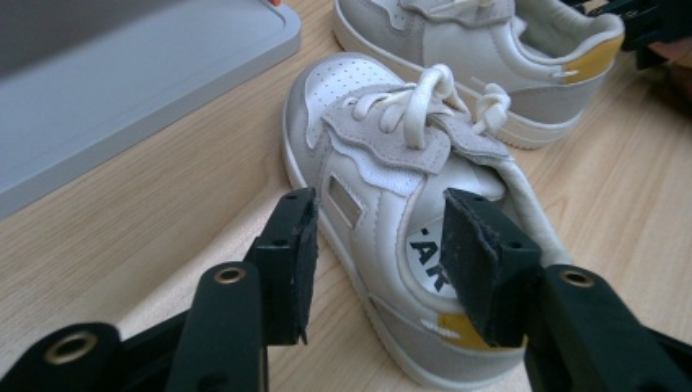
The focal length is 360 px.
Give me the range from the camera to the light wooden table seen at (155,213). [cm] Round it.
16

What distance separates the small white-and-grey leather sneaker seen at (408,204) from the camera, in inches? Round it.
5

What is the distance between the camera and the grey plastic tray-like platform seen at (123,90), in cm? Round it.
18

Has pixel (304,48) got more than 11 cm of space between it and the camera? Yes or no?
yes

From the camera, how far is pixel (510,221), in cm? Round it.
8

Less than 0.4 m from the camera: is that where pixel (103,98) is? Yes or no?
yes

